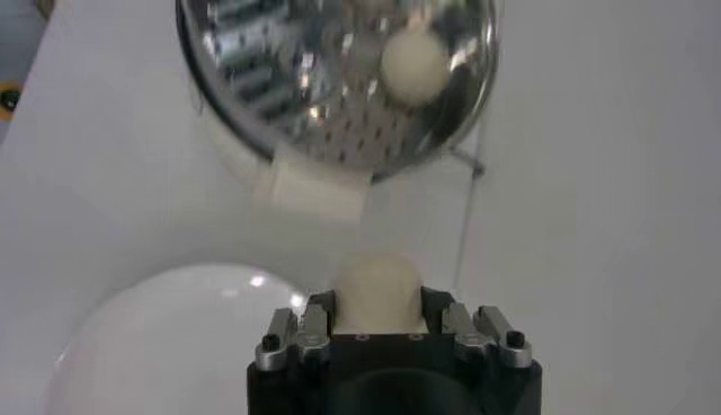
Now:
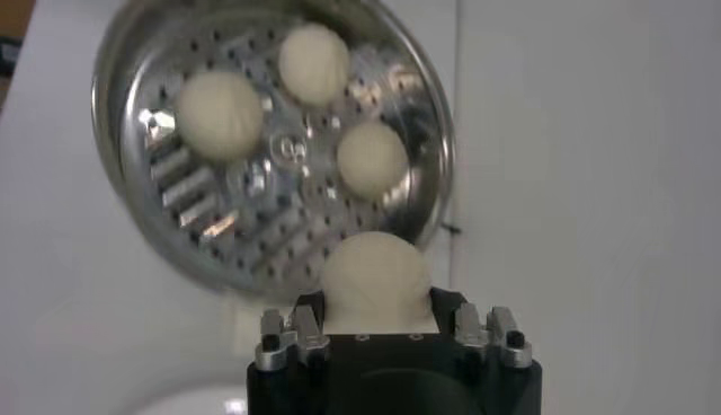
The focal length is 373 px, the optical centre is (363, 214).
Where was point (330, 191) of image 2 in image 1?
[372, 84]
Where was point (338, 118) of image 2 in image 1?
[387, 20]
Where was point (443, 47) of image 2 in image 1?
out of view
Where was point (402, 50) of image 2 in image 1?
out of view
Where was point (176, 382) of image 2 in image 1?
[201, 257]
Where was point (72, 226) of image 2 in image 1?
[122, 95]
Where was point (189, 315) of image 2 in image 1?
[220, 198]
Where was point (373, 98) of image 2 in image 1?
[424, 5]
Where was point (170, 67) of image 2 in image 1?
out of view
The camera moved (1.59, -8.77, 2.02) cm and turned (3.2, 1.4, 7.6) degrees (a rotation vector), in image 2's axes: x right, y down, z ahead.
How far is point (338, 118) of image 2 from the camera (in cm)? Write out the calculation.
Match in image 1: (387, 20)
Lens distortion: small
Corrected for the turn = (387, 20) rotated by (-3.2, -1.4, -7.6) degrees = (354, 45)
Parallax in y = 45 - 118 = -73 px
Pixels from centre = 45 - 214 = -169 px
Depth = (focal length · move down - pixels from centre · move ahead) / parallax = (373 · (-8.77) - (-169) · 2.02) / (-73) = (-3271.21 - (-341.38)) / (-73) = -2929.83 / (-73) = 40.1 cm
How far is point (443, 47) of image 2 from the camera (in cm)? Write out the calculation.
Match in image 1: out of view, so can't triangulate
Estimated depth ≈ 66.3 cm
